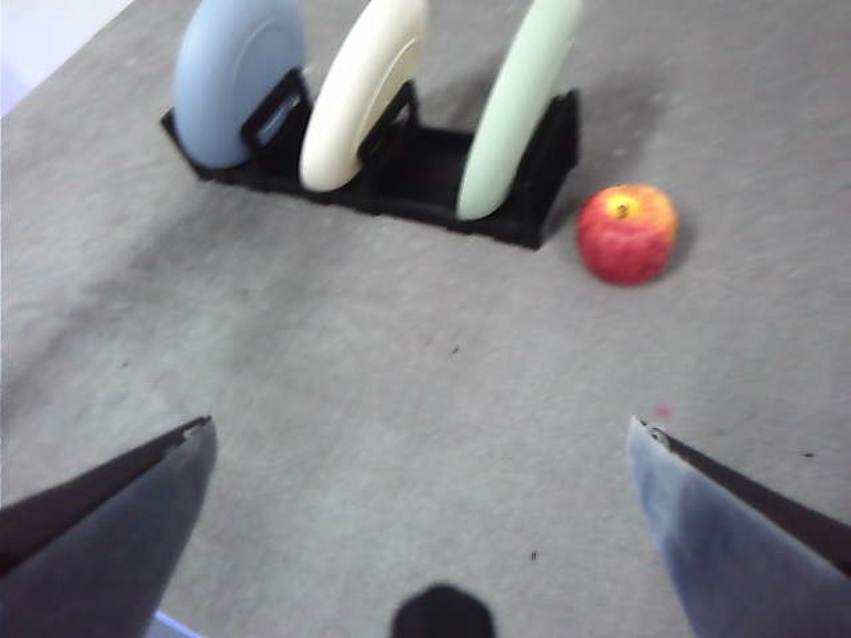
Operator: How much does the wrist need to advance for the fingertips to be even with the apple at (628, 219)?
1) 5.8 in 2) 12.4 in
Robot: 2) 12.4 in
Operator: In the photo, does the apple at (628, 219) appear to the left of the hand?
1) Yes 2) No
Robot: 2) No
